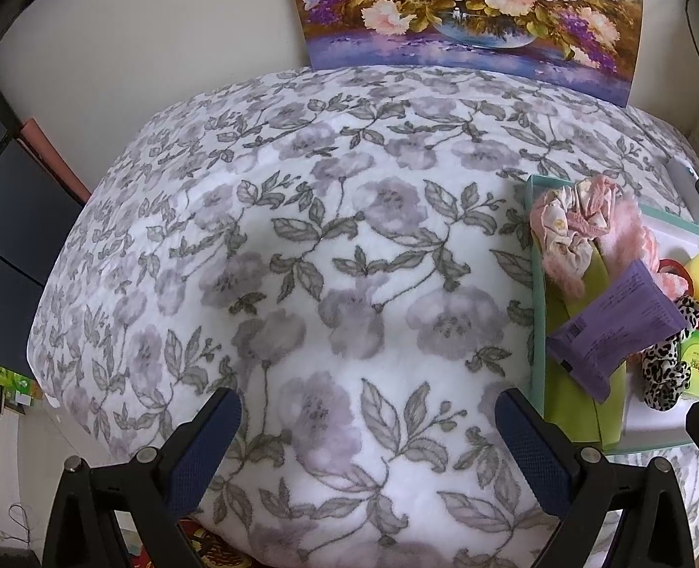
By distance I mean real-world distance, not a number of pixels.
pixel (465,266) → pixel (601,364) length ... 5.1 in
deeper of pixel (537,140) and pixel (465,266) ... pixel (537,140)
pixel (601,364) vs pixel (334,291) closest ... pixel (601,364)
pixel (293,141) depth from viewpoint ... 13.4 in
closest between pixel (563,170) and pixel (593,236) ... pixel (593,236)
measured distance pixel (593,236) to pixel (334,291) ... 8.2 in
